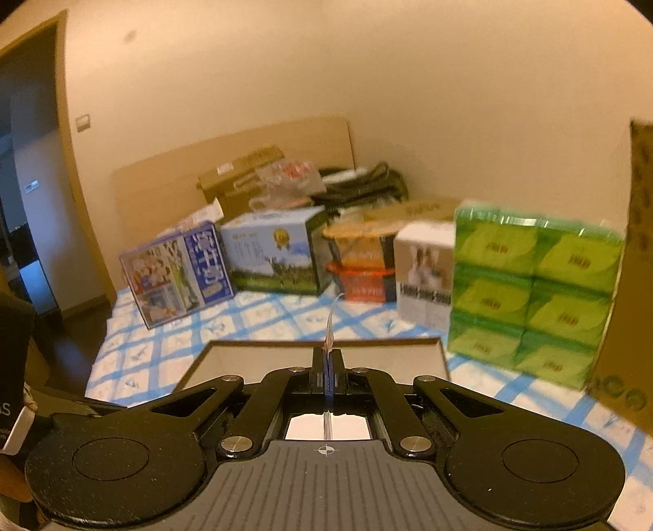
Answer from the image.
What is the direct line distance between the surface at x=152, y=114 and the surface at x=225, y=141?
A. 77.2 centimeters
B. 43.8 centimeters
B

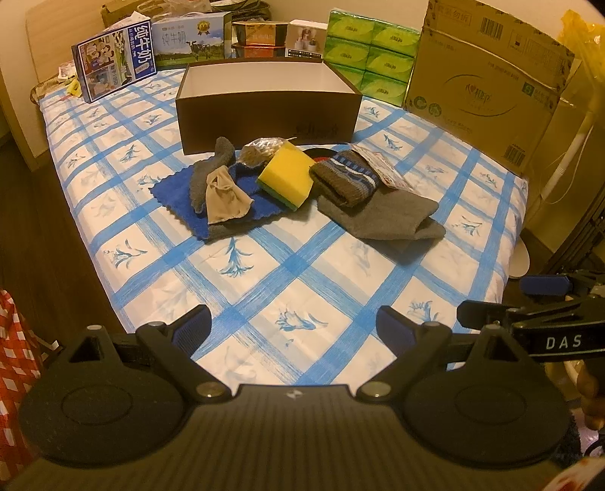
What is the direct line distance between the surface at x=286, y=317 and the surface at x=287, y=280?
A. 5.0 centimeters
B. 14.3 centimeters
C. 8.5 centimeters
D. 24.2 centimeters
A

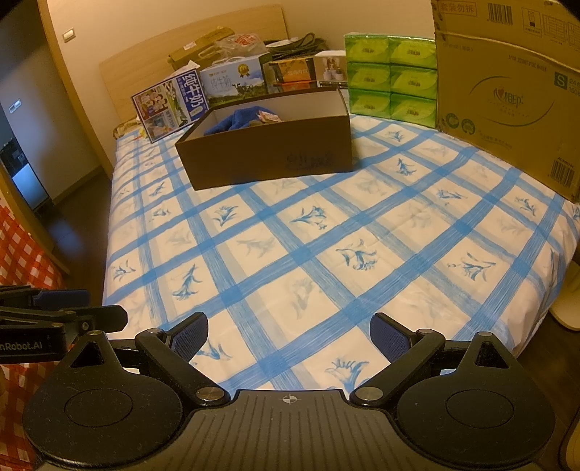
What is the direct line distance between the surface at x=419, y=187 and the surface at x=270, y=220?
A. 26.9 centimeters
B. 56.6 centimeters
A

